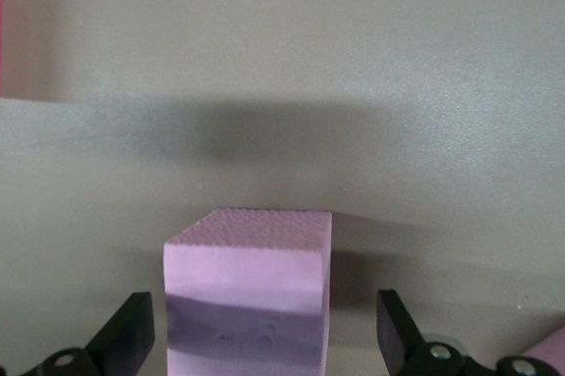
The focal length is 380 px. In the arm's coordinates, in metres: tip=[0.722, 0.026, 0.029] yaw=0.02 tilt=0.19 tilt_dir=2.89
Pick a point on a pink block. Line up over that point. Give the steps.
Pink block: at (248, 271)
Spot straight below the gripper: (266, 295)
Offset right in the image ≈ 0.001 m
Offset up in the image ≈ 0.023 m
Image right, in the arm's axes = (cos(yaw), sin(yaw)) = (cos(0.02), sin(0.02)) = (1.000, 0.020)
Image up, in the arm's axes = (-sin(yaw), cos(yaw)) = (-0.020, 1.000)
Move = offset right * image right + offset up * image up = 0.001 * (1.000, 0.020) + 0.023 * (-0.020, 1.000) = (0.001, 0.023) m
Target = tip + move = (0.722, 0.026) + (0.001, 0.023) = (0.723, 0.049) m
Distance to move = sqrt(0.001^2 + 0.023^2) = 0.023 m
Lined up before moving (within 0.02 m)? 0.023 >= 0.02, so no
